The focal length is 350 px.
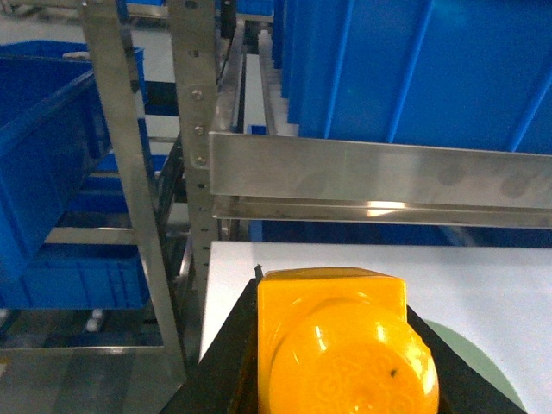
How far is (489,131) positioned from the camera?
0.352 m

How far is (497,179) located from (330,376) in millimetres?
395

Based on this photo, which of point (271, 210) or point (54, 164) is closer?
point (271, 210)

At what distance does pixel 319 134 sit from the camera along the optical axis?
0.343m

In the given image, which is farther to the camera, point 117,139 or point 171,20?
point 117,139

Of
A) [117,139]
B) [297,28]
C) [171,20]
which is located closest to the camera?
[297,28]

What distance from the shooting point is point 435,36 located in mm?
294

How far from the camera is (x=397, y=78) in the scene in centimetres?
31.4

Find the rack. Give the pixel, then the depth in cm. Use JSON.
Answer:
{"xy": [128, 164], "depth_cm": 46.9}

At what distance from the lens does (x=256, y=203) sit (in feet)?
1.336

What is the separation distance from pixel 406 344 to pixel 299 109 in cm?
31.1

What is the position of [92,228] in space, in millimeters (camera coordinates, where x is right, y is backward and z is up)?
(-302, -552, -22)

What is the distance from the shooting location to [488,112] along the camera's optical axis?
0.339 metres

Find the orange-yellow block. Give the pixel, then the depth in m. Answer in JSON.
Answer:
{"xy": [345, 346], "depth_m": 0.060}

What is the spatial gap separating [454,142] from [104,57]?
0.378m

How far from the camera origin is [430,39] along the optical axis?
295 millimetres

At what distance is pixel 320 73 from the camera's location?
1.018 feet

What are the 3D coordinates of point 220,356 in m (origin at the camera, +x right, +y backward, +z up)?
(-0.012, -0.066, -0.027)

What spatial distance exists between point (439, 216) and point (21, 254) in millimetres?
522
